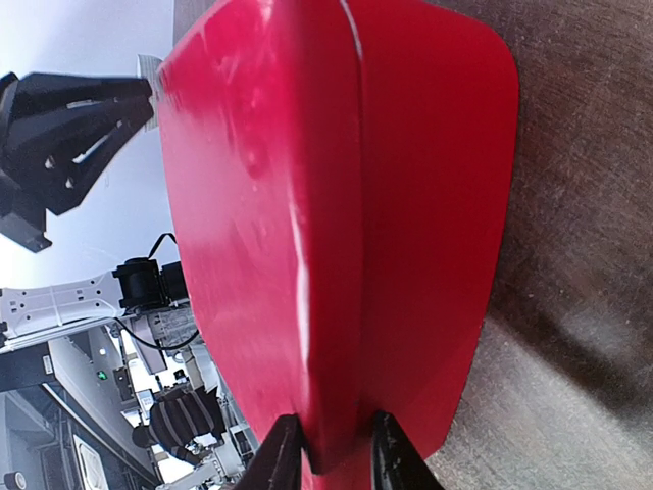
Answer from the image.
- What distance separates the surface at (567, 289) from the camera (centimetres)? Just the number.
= 7.5
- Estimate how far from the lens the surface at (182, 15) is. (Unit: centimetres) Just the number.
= 36.0
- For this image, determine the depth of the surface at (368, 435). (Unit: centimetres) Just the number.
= 8.4
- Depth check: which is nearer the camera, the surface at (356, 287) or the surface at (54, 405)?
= surface at (356, 287)
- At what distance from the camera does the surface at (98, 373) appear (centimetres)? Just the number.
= 384.3
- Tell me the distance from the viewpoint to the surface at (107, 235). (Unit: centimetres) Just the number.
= 63.1
